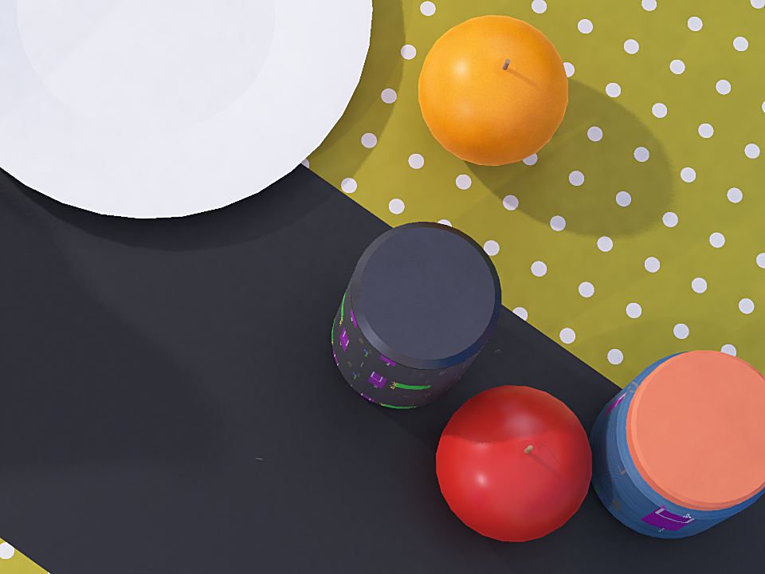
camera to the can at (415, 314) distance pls 43.0 in
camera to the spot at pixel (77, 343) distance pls 46.5 in
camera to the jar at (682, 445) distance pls 43.4 in
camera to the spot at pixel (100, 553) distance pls 45.5 in
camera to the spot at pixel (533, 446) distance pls 44.1 in
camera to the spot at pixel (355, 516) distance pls 46.3 in
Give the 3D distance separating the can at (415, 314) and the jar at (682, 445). 5.7 in
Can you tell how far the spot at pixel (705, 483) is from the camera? 43.3 in
